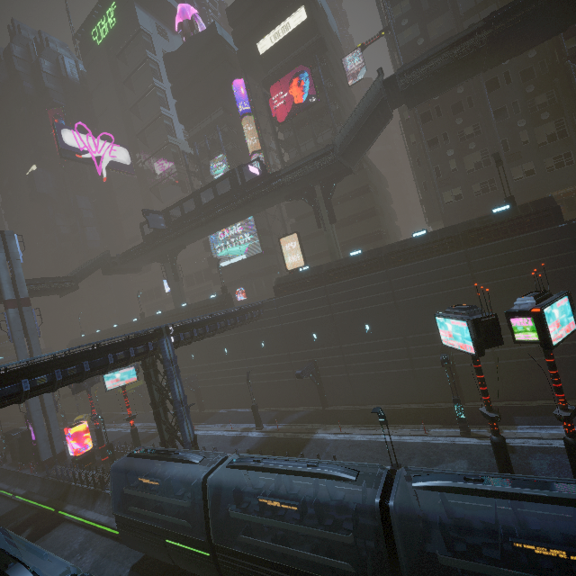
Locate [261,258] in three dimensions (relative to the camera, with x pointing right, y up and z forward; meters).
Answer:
(-4.07, 4.48, 44.12)

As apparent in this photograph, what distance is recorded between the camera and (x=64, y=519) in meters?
23.2

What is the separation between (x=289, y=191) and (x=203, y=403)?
29.3 metres

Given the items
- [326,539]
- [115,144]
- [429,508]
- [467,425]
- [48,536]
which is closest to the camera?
[326,539]

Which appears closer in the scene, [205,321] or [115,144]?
[205,321]

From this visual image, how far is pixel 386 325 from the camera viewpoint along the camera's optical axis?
84.4 feet

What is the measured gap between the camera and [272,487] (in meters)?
13.3

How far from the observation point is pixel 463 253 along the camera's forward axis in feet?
72.7

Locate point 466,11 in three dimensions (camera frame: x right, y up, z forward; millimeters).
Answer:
(17504, 27116, 28219)

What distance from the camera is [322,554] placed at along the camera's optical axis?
38.5ft

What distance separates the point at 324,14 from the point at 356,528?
59.8 metres

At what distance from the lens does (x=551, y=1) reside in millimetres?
19094

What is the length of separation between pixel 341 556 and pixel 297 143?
39553 mm

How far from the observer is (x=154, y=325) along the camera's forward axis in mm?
42312

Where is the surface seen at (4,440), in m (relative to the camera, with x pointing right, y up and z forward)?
(-40.95, -22.00, 41.53)

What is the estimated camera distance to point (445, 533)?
8648 millimetres

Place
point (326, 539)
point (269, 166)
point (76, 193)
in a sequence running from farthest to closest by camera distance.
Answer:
1. point (76, 193)
2. point (269, 166)
3. point (326, 539)

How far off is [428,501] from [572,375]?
14.4 meters

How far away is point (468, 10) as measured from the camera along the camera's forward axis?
2814 centimetres

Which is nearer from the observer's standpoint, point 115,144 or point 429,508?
point 429,508

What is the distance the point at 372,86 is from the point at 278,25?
76.9 ft

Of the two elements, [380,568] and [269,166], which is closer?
[380,568]

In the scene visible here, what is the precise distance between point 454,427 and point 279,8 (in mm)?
53298
